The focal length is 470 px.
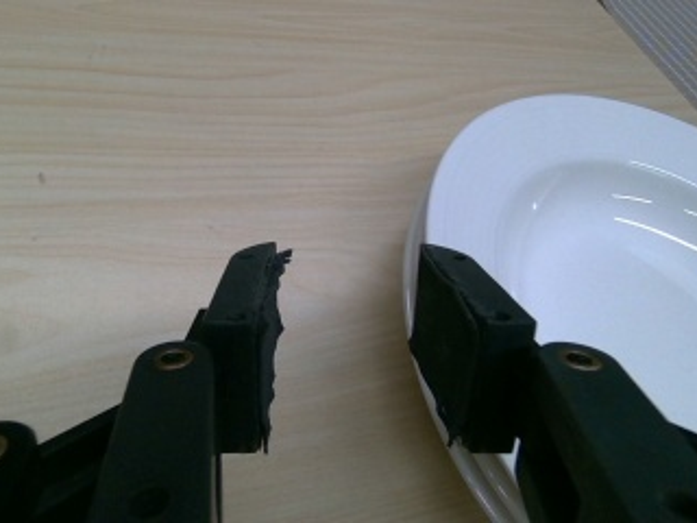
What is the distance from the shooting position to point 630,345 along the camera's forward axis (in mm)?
208

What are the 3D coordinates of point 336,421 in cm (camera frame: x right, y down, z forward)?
(-0.5, 5.7, 16.7)

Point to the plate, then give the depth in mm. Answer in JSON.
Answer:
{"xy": [610, 219], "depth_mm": 231}

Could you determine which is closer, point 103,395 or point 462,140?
point 103,395

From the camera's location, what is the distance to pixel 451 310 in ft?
0.27

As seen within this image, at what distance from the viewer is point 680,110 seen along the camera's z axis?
13.74 inches

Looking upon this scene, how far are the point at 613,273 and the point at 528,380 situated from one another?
0.18 metres

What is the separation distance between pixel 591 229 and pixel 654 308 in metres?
0.04

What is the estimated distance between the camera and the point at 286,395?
16.7cm

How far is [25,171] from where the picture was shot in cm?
18.3

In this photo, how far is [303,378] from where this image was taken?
0.563 feet

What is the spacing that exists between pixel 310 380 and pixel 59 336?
0.291 feet

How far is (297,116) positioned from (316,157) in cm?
2.8

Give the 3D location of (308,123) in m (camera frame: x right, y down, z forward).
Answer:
(-0.021, -0.071, 0.240)

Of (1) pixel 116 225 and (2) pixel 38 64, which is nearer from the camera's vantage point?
(1) pixel 116 225

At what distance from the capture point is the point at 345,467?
160mm

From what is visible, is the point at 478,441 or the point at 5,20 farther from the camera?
the point at 5,20

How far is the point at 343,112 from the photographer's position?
25.2 centimetres
